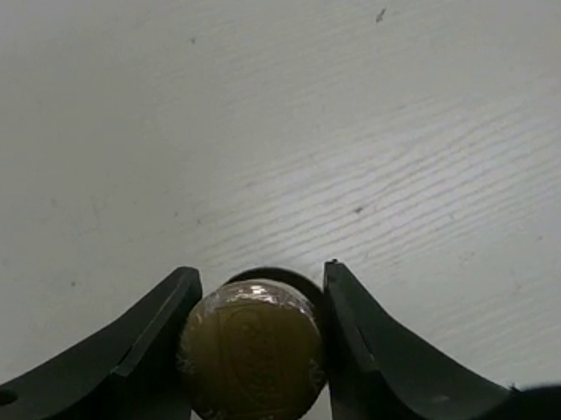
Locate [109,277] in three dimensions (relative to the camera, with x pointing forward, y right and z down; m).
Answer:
(0.271, -0.074, 0.029)

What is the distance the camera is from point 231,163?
0.905ft

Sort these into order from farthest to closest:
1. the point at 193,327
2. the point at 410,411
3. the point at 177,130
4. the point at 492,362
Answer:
the point at 177,130, the point at 492,362, the point at 193,327, the point at 410,411

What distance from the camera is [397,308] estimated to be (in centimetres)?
26.3

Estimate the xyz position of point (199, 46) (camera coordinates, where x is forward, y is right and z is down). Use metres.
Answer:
(0.285, -0.037, -0.075)

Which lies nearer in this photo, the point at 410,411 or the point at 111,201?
the point at 410,411

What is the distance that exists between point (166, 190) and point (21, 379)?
19.4 cm

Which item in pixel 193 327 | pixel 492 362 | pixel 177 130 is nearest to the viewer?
pixel 193 327

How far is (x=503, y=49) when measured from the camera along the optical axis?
0.913ft

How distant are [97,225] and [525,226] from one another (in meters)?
0.186

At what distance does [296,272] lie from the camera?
26.6 centimetres

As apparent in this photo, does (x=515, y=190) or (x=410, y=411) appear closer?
(x=410, y=411)

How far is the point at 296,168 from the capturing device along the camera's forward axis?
0.900 ft

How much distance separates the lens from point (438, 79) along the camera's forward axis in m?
0.277

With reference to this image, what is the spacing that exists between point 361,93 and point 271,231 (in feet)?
0.241

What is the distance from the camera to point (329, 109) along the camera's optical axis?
277 mm

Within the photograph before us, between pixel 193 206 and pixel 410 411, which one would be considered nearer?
pixel 410 411

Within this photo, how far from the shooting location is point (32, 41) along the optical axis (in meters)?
0.289

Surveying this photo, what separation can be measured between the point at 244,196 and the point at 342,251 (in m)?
0.049

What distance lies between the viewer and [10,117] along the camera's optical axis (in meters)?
0.284

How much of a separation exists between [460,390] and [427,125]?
213mm

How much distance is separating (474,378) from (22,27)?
10.91 inches

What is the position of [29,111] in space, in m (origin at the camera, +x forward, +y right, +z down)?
(0.284, -0.115, -0.045)
